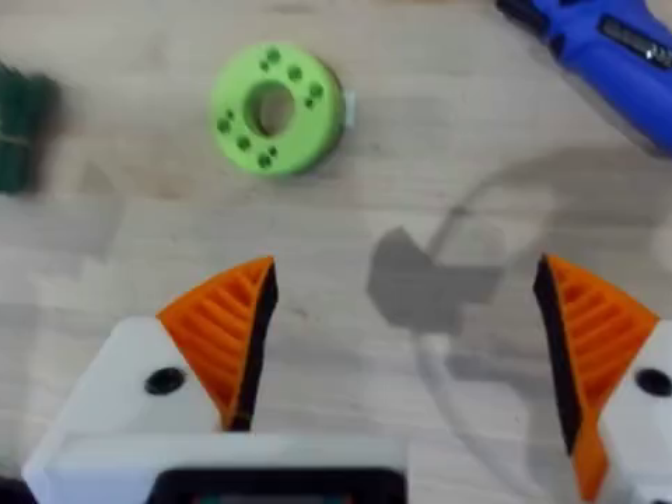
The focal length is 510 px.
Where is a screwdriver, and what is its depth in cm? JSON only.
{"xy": [636, 70], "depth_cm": 26.5}
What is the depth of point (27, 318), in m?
0.414
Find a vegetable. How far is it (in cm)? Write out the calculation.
Pixel: (13, 128)
Edges: (11, 193), (23, 75)
Size in the image = sqrt((23 - 11)^2 + (193 - 75)^2) = 119 px
Real size: about 8.9 cm
Distance from the camera = focal length * real size / size in the image = 510 * 8.9 / 119 = 38.1 cm
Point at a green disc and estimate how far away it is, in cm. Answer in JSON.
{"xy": [276, 109], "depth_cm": 35.3}
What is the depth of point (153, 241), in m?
0.383
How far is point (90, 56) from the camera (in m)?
0.387
